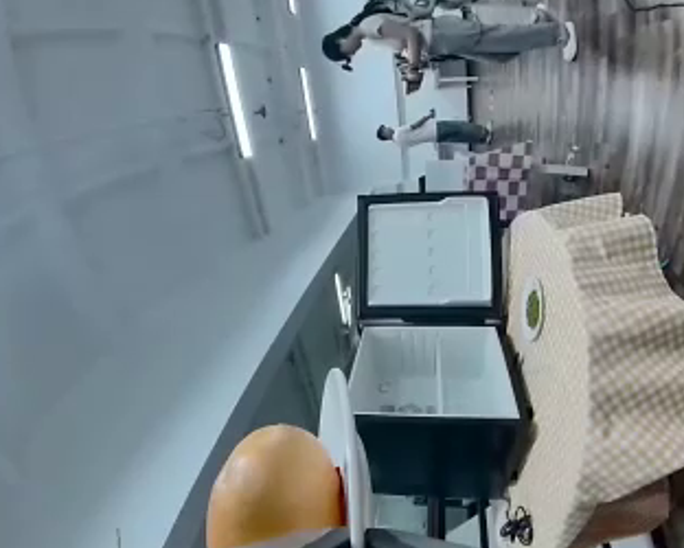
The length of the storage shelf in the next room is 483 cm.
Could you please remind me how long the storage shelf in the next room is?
483 cm

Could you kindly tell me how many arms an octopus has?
Eight arms

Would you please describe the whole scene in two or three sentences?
The photo appears turned on its side and shows a large indoor room with pale walls, strip lights and a wood-look floor. A dark box-shaped appliance with a white interior stands open beside a table with a checked cloth, and a rounded orange-brown item on a white plate is close to the camera. Two people are standing in the background.

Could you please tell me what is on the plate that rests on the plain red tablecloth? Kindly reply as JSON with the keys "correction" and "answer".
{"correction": "The tablecloth is not plain red; it has a beige and white checked pattern.", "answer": "Something small and green"}

Is it pixel column 540, row 253 or the orange food at column 272, row 487 that's farther from the camera?
Pixel column 540, row 253

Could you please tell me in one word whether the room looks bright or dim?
Bright

